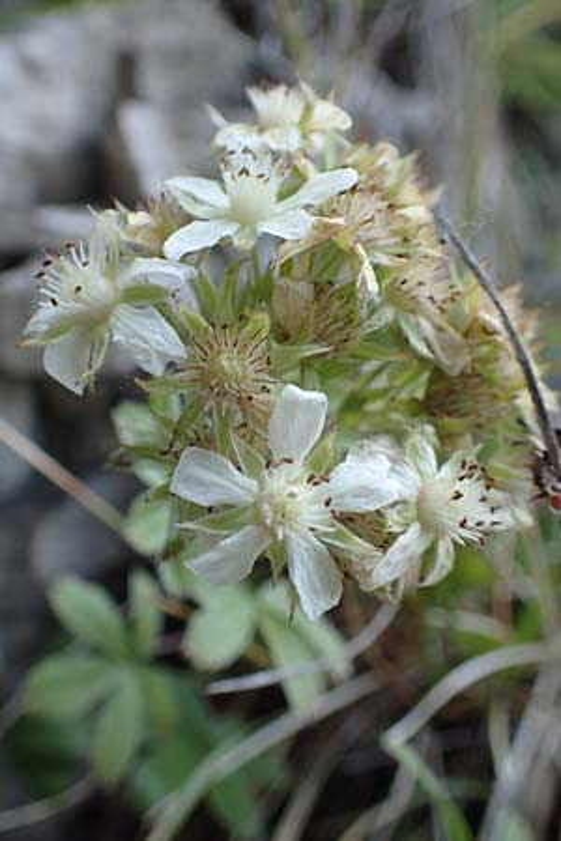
i need the depth for the palmate leaf at [300, 645]
(Unit: cm)
=> 22.4
Estimate, in the real 3D scene, the distance from the potentilla caulescens plant at [300, 361] to the palmate leaf at [300, 645]. (Unit: cm)
=> 6.9
how far apart the white flower at [283, 503] and the point at [193, 51]
(Unit: cm)
=> 13.4
Which has the lower depth value, the potentilla caulescens plant at [300, 361] or the point at [560, 705]?
=> potentilla caulescens plant at [300, 361]
